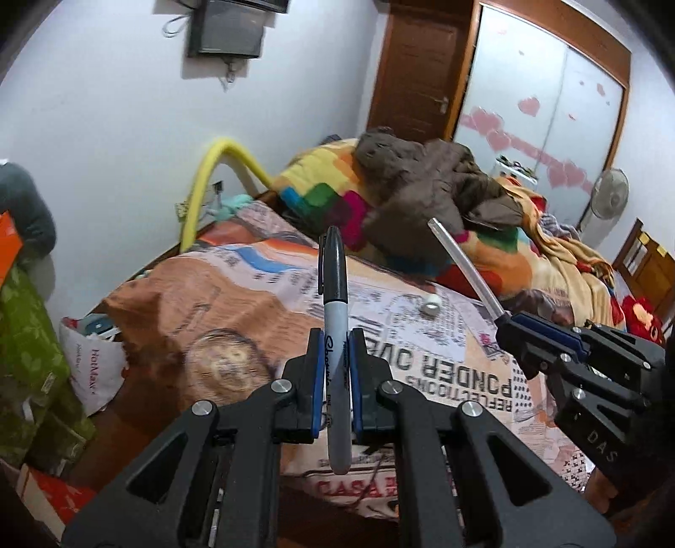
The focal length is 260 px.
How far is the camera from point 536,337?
0.109 metres

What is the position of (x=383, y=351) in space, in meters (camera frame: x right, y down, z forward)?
(0.073, 0.129, 0.401)

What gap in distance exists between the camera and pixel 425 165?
576 mm

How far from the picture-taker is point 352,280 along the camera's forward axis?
0.524 meters

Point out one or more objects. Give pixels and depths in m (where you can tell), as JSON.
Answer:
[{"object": "bed", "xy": [236, 308], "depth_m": 0.389}, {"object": "small white roll", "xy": [431, 304], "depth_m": 0.455}, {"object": "brown jacket", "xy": [426, 186], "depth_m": 0.525}, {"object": "multicoloured blanket", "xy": [321, 198], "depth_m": 0.747}, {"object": "white plastic bag", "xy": [95, 371]}, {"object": "yellow curved tube", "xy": [207, 177], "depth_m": 1.047}]

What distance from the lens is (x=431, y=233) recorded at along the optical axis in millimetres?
490

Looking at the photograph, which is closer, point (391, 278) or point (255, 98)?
point (391, 278)

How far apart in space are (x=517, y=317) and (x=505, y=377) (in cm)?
35.3

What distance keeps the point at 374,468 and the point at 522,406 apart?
0.925 feet

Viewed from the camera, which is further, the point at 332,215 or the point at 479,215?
the point at 332,215

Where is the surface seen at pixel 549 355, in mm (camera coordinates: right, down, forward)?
(111, 44, 98)

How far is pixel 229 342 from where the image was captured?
0.347m

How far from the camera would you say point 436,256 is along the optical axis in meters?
0.520

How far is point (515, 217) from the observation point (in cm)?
57.2

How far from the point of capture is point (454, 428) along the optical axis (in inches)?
2.44

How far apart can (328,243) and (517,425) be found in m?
0.441

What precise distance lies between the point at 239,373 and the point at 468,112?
7.418 feet

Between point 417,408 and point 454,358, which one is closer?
point 417,408
